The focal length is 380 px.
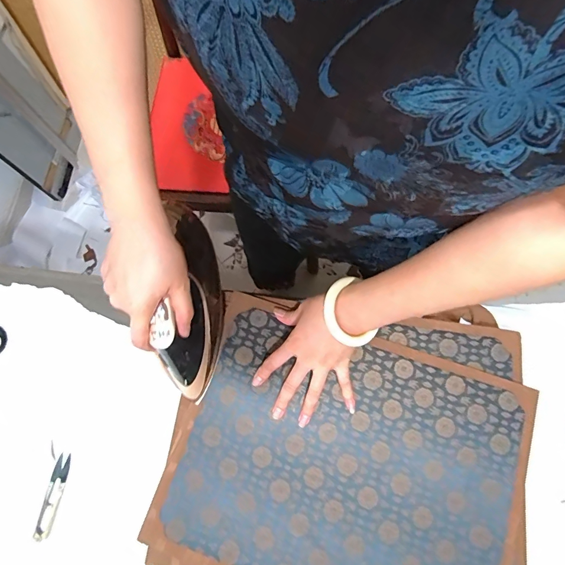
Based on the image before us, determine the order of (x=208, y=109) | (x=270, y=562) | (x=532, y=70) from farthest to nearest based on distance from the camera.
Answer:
(x=208, y=109) > (x=270, y=562) > (x=532, y=70)

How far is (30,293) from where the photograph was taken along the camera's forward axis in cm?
58.8

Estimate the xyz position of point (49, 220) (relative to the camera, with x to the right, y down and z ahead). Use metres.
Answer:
(-0.892, -0.239, 1.464)

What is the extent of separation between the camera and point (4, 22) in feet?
4.087

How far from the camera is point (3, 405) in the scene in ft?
1.800

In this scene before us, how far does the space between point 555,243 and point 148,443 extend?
526 mm

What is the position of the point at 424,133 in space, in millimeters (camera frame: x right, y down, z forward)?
(74, -78, 200)

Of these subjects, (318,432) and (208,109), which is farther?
(208,109)

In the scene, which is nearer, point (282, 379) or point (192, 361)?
point (192, 361)

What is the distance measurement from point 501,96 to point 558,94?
0.021 meters

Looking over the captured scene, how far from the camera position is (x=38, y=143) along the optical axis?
1.386 meters

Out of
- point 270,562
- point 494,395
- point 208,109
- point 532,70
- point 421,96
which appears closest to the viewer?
point 532,70

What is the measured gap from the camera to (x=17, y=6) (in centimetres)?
129.6

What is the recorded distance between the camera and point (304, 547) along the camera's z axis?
45.2 cm

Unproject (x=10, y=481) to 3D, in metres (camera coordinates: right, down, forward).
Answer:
(-0.369, 0.270, 0.519)

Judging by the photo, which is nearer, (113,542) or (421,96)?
(421,96)

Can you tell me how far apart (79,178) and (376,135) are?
5.193 feet

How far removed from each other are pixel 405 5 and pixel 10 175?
1.579m

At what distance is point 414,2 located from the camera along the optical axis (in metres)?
0.155

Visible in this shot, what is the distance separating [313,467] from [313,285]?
36.25 inches

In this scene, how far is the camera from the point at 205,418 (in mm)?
494

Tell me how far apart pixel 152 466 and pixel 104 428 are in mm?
87

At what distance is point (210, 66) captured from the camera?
0.220 metres
